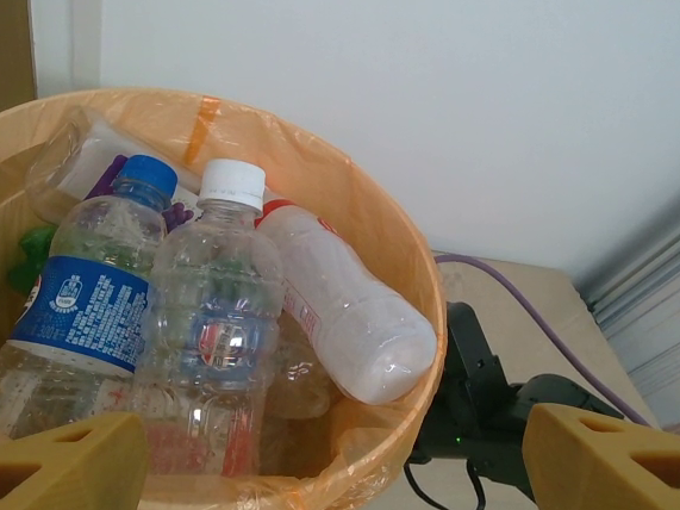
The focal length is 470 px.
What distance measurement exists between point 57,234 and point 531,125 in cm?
61.9

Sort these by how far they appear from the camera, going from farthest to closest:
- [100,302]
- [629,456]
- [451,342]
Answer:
[451,342] → [100,302] → [629,456]

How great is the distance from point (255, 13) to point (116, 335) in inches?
16.08

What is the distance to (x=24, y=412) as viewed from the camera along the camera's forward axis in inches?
6.69

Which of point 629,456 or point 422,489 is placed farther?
point 422,489

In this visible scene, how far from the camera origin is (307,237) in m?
0.264

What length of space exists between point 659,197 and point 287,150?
75.6cm

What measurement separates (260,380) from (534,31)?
0.540m

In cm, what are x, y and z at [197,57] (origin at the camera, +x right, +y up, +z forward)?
(-15.9, 21.9, 51.0)

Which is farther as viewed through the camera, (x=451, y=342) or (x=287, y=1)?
(x=287, y=1)

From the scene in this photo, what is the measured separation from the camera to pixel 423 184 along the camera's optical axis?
2.317 ft

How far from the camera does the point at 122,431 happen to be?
0.084 meters

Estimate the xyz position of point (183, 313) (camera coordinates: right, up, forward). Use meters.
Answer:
(-0.066, -0.025, 0.193)

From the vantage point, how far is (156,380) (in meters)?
0.187

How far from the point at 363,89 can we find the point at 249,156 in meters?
0.272

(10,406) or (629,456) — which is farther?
(10,406)

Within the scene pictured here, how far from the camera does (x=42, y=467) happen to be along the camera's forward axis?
68 mm

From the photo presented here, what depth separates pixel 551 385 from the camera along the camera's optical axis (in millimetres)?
343

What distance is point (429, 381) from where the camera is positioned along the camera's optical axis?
0.226 m

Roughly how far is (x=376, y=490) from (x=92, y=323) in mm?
143

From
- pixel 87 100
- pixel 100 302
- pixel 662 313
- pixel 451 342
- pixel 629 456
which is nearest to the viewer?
pixel 629 456

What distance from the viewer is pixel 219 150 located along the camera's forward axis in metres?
0.347

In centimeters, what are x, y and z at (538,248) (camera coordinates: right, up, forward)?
(37.1, 1.2, 87.3)
